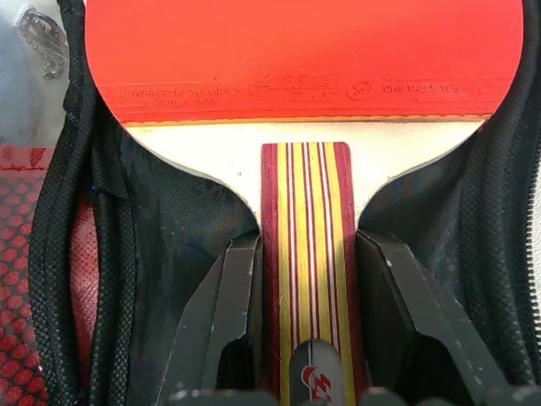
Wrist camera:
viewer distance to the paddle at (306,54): 106 mm
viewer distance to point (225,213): 108 mm
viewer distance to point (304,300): 82 mm
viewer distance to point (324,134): 101 mm
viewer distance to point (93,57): 106 mm
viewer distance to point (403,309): 62 mm
